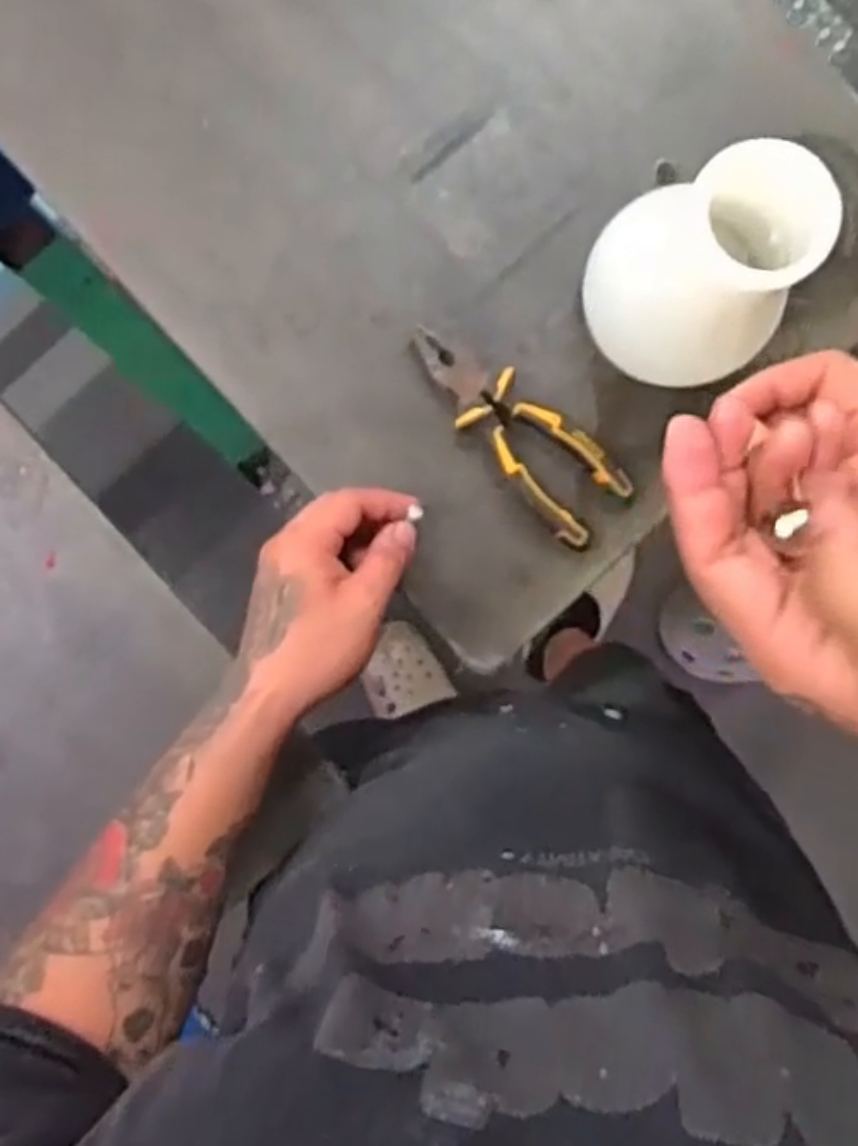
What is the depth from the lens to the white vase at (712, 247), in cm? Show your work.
Opposite edges: (791, 140), (625, 375)
Real size across the line of sight ≈ 15.1 cm
Size in pixels = √((791 - 625)² + (375 - 140)²) = 288 px
Focal length ≈ 980 px
Depth = focal length · real size / size in pixels = 980 · 15.1 / 288 = 51.4 cm
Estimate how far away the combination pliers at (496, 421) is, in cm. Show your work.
Opposite edges: (411, 339), (592, 537)
Real size across the line of sight ≈ 16.0 cm
Size in pixels = √((592 - 411)² + (537 - 339)²) = 268 px
Depth = focal length · real size / size in pixels = 980 · 16.0 / 268 = 58.5 cm
